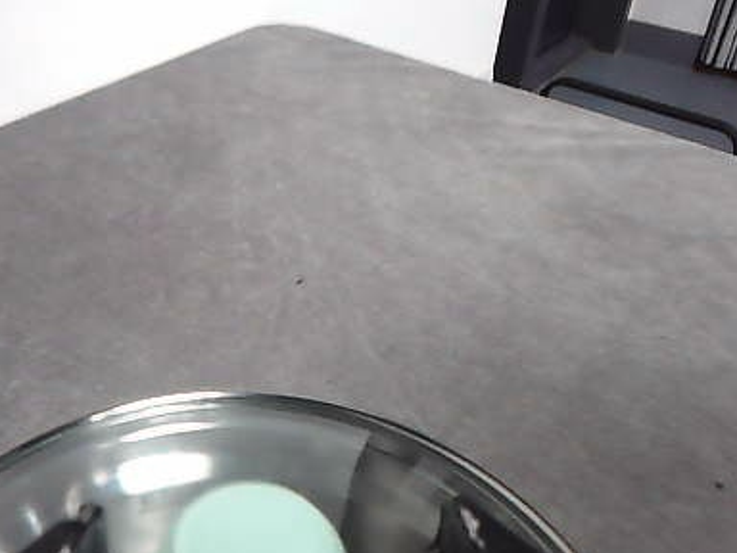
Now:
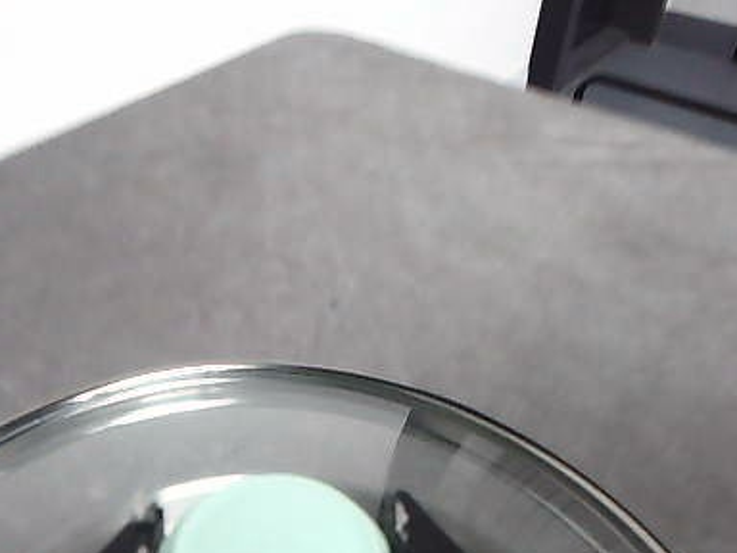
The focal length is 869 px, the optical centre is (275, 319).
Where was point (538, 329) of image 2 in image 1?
[503, 305]
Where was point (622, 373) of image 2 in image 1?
[586, 346]
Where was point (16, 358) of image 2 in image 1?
out of view
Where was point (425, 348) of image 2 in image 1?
[391, 323]
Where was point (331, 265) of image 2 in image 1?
[297, 245]
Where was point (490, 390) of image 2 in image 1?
[455, 363]
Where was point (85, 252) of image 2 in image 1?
[49, 231]
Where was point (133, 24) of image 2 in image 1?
[98, 8]
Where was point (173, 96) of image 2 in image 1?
[140, 83]
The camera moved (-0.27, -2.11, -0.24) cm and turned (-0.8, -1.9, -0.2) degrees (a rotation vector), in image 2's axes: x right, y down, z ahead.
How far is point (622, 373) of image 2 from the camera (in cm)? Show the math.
Match in image 1: (586, 346)
Lens distortion: small
Without the rotation = (586, 346) rotated by (0.8, 1.9, 0.2) degrees = (619, 335)
Shift in y = 335 - 373 = -38 px
Pixels from centre = 335 - 319 = 16 px
Depth = (focal length × move down - pixels from centre × move ahead) / shift = (869 × (-2.11) - 16 × (-0.24)) / (-38) = (-1833.59 - (-3.84)) / (-38) = -1829.75 / (-38) = 48.2 cm
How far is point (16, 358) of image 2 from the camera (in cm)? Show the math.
Match in image 1: out of view, so can't triangulate
Depth ≈ 47.2 cm
